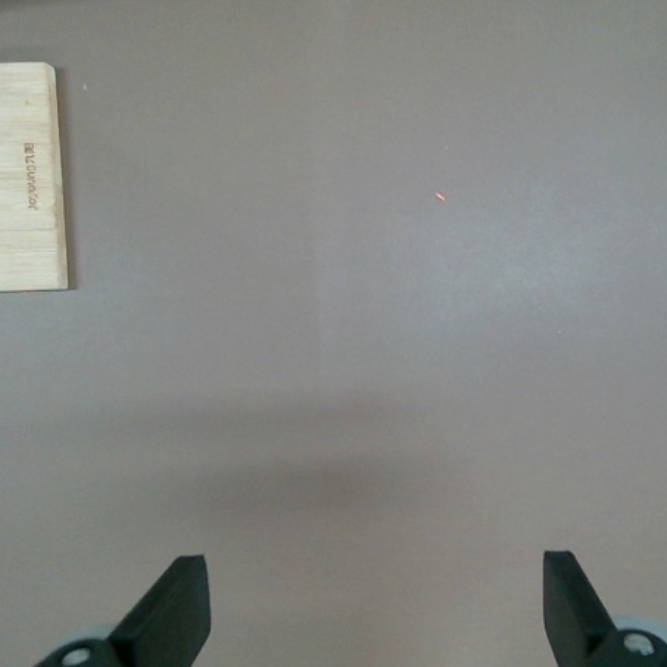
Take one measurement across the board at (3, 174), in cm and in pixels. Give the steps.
Actual size ≈ 23.7 cm
Edges: (3, 64), (3, 290)
Size in the image = 290 - 64 = 226 px
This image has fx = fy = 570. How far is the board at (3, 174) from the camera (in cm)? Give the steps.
Distance from the camera = focal length * actual size / size in the image = 570 * 23.7 / 226 = 59.8 cm
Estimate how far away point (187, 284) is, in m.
0.625
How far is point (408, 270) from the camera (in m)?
0.621
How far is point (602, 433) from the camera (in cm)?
63.2
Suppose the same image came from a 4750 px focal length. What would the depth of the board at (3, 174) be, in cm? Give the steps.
Distance from the camera = focal length * actual size / size in the image = 4750 * 23.7 / 226 = 498.1 cm
